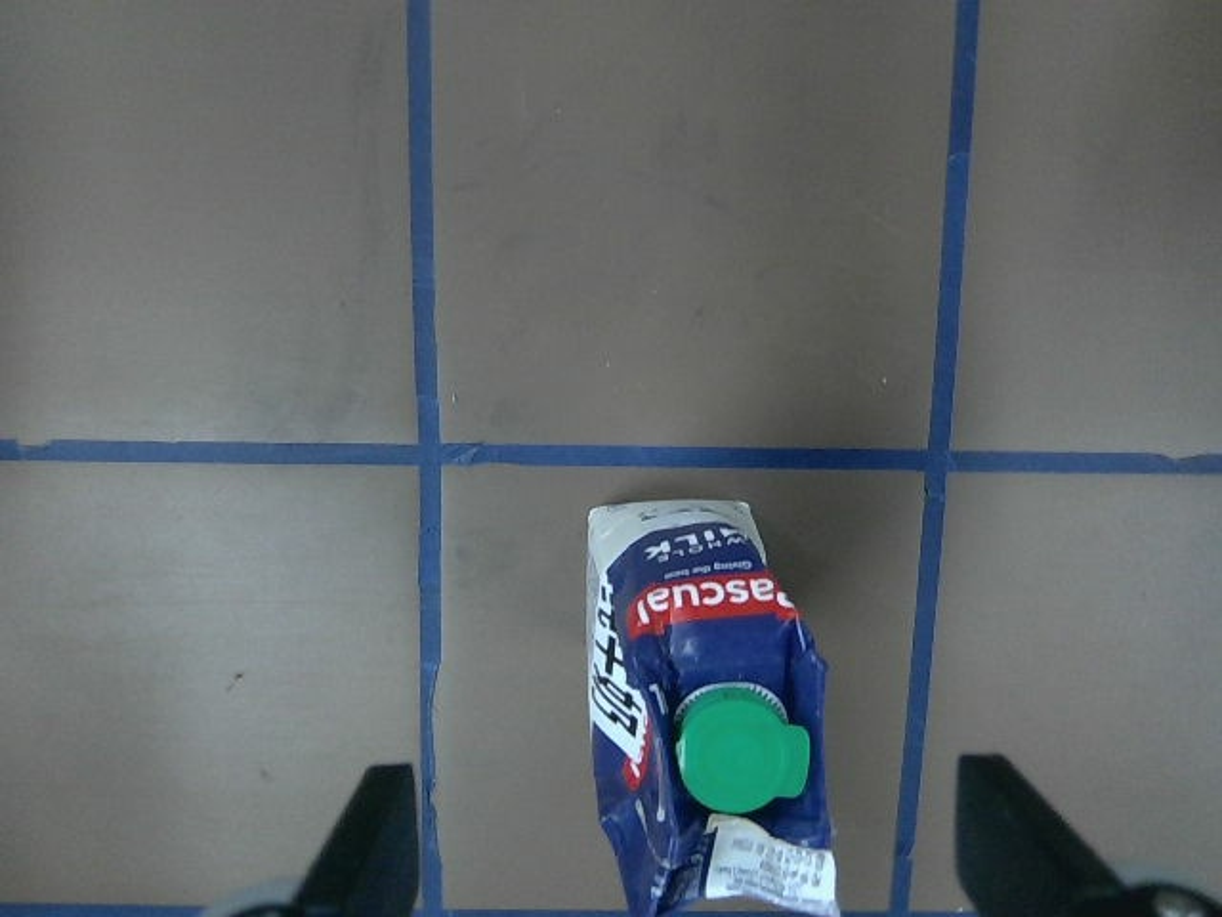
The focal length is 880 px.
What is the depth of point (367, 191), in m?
0.390
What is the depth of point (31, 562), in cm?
41.7
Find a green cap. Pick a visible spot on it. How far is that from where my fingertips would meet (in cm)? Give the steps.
Where the fingertips would meet: at (682, 784), depth ≈ 16.0 cm
Green cap: at (745, 759), depth ≈ 23.4 cm
Ahead = object depth - fingertip depth = 23.4 - 16.0 = 7.4 cm
Right of the fingertips ≈ 2.2 cm
Down from the fingertips ≈ 2.1 cm
Total distance = √(ahead² + right² + down²) = √(7.4² + 2.2² + 2.1²) = 8.0 cm
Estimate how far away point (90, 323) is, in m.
0.398
